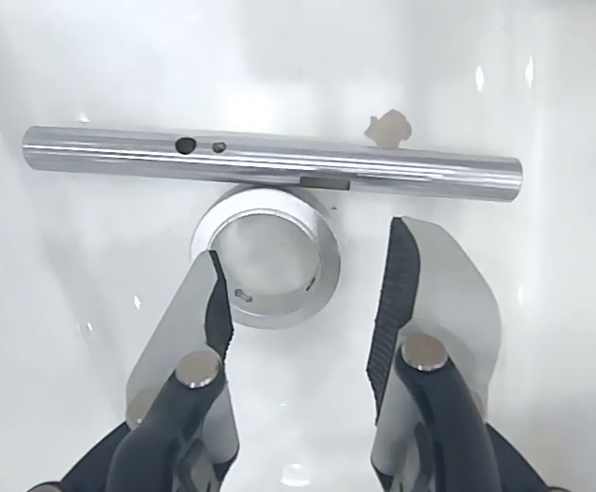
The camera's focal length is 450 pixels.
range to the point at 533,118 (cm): 14.4
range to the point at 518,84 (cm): 14.0
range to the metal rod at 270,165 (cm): 14.9
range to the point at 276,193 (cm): 15.4
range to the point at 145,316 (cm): 18.4
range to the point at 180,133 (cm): 15.3
